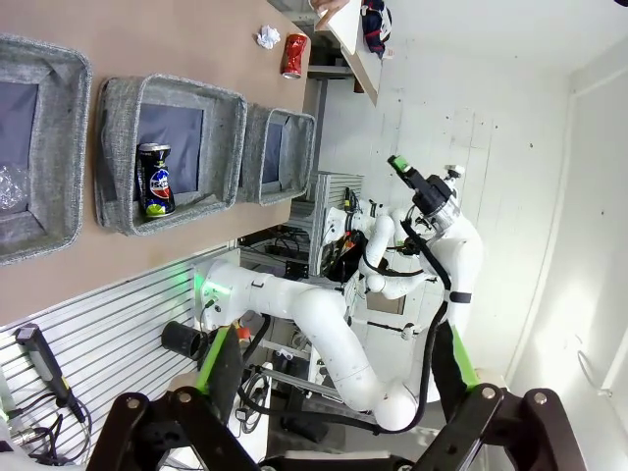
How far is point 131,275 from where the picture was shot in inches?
21.30

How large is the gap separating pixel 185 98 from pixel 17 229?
0.364 m

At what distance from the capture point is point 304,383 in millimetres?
1218

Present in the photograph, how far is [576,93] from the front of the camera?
250.5 cm

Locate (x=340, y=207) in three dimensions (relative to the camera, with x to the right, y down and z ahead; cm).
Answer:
(13.5, -21.4, 223.7)

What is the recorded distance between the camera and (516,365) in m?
3.175

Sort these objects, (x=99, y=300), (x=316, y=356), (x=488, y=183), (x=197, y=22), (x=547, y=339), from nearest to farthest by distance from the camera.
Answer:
(x=197, y=22), (x=99, y=300), (x=316, y=356), (x=547, y=339), (x=488, y=183)

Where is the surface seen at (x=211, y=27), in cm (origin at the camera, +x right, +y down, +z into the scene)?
(-20.6, -41.1, 57.7)

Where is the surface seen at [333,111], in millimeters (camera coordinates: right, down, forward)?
(152, -1363, 3557)

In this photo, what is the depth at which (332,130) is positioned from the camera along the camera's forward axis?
3.594 metres

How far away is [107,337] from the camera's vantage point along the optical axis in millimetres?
664

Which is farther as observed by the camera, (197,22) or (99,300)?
(99,300)

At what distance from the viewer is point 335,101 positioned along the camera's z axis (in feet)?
11.606

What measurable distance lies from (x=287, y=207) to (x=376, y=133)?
2619 millimetres

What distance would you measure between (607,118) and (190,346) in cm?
299.4

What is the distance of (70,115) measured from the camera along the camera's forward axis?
336 mm

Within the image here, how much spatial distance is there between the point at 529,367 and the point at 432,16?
3.276m

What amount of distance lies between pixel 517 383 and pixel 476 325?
0.772m

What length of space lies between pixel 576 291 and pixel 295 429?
273.0cm

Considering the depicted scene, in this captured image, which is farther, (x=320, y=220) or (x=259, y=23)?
(x=320, y=220)

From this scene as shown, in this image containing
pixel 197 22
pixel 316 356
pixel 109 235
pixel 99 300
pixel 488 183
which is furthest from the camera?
pixel 488 183

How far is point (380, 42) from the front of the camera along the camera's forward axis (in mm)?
2316

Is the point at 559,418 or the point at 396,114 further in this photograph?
the point at 396,114
